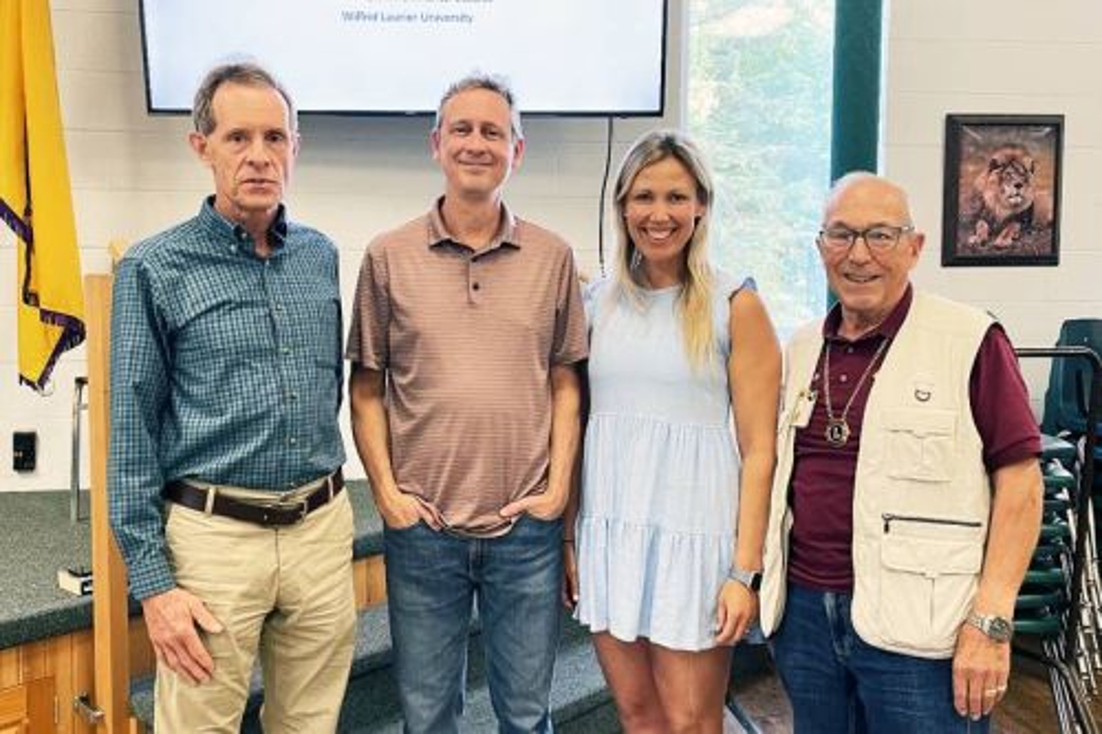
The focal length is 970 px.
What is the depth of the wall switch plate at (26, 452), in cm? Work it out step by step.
Edge pixels: (24, 430), (24, 473)
Actual size: about 14.1 cm
Size in pixels = 473 - 430 = 43 px
Distance = focal length * actual size / size in pixels = 970 * 14.1 / 43 = 318.1 cm
